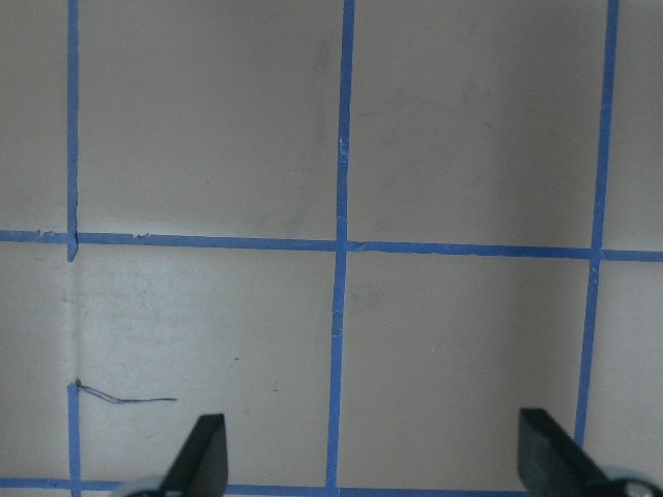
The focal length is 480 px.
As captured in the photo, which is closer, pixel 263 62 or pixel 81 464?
pixel 263 62

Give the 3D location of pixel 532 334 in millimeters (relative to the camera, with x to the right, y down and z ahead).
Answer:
(189, 82, 457)

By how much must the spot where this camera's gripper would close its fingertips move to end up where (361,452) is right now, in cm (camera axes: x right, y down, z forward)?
(1.5, 14.0, 30.4)

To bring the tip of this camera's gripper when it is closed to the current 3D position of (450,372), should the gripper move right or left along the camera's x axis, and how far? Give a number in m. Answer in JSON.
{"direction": "right", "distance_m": 0.099}

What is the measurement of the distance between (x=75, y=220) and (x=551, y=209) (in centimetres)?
43.8

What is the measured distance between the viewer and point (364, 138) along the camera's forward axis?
437 millimetres

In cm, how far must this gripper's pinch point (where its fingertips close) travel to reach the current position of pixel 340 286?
29.0

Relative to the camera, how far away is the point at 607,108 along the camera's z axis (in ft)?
1.436

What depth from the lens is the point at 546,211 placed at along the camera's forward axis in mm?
446

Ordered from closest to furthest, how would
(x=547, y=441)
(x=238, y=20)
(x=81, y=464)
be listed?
(x=547, y=441)
(x=238, y=20)
(x=81, y=464)

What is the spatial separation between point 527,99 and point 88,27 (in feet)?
1.302

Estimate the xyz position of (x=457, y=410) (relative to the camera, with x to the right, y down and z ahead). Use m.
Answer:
(0.119, 0.156, 0.462)

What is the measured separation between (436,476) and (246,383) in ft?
0.676

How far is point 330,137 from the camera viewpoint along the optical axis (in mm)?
436

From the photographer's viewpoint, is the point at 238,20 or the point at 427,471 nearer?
the point at 238,20

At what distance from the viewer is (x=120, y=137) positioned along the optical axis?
0.433m

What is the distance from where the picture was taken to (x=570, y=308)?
0.455 m

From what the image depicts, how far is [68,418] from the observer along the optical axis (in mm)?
456

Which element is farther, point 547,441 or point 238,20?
point 238,20

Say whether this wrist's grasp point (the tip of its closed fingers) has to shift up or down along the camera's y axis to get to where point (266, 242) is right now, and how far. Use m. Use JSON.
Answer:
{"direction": "up", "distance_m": 0.063}

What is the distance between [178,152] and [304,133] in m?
0.114

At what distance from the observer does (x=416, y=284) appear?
1.477 ft

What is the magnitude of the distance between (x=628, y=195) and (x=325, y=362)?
1.057 feet

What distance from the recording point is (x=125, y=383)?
454mm

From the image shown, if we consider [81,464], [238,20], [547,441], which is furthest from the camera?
[81,464]

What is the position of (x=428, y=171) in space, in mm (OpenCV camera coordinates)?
(86, -71, 440)

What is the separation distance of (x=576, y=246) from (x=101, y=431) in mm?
482
